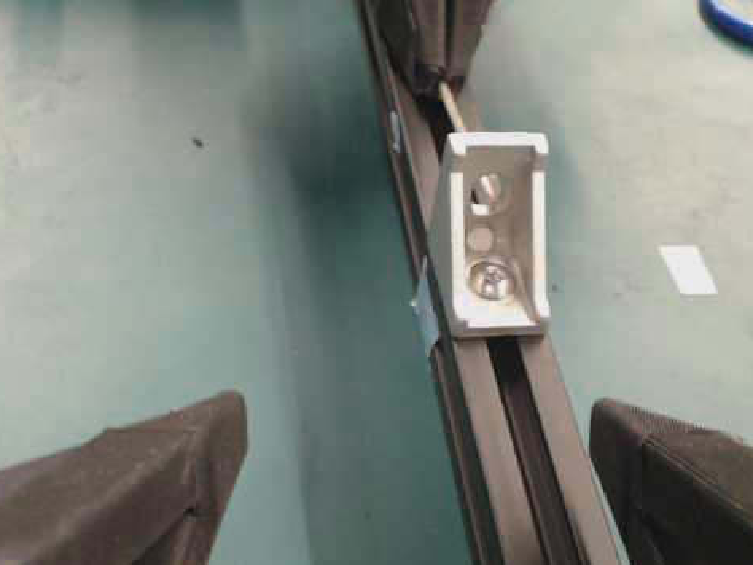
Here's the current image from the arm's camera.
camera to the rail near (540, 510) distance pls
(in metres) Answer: Approx. 0.173 m.
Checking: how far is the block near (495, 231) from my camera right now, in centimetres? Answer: Approx. 20.0 cm.
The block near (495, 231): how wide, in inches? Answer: Approx. 0.9 in.
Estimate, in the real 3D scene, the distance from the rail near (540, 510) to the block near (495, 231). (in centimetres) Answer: Approx. 5.8 cm.
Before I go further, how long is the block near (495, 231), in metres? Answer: Approx. 0.037 m.
